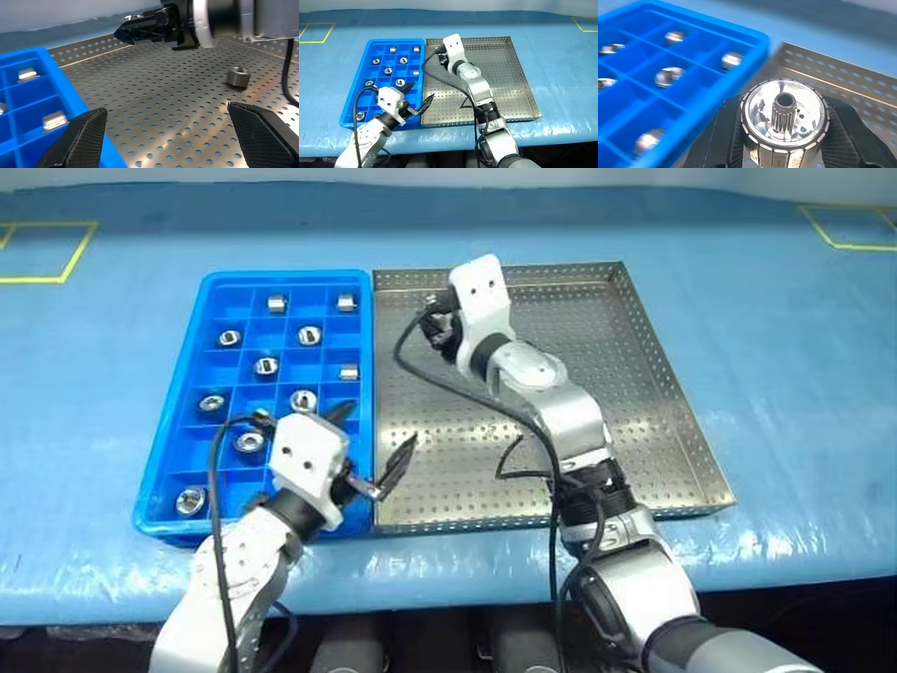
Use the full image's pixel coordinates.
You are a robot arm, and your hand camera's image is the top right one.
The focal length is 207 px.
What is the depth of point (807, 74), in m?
0.30
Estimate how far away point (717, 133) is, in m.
0.07
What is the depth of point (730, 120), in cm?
7.4
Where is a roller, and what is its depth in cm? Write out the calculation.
Position in the image: (783, 124)
Opposite edges: (741, 127), (829, 124)
Span in pixels = √((829 - 741)² + (127 - 124)²) = 88 px
True span ≈ 3.3 cm
Depth = focal length × true span / span in pixels = 207 × 3.3 / 88 = 7.8 cm
